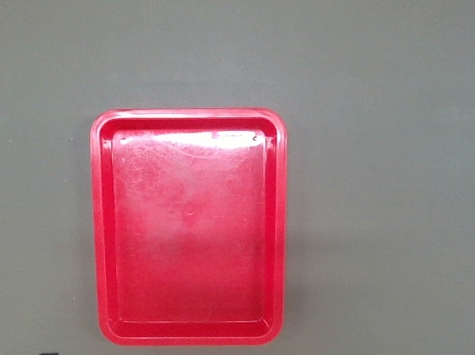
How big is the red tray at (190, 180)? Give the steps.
True size ≈ 32.9 cm
Edges: (188, 109), (190, 344)
Apparent size = √((190 - 188)² + (344 - 109)²) = 235 px
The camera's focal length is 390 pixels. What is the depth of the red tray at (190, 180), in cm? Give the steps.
Depth = focal length · true size / apparent size = 390 · 32.9 / 235 = 54.6 cm
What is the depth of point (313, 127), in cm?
53.9
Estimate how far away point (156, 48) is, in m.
0.526
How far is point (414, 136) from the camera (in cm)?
53.9
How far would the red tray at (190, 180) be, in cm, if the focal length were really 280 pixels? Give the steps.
Depth = focal length · true size / apparent size = 280 · 32.9 / 235 = 39.2 cm
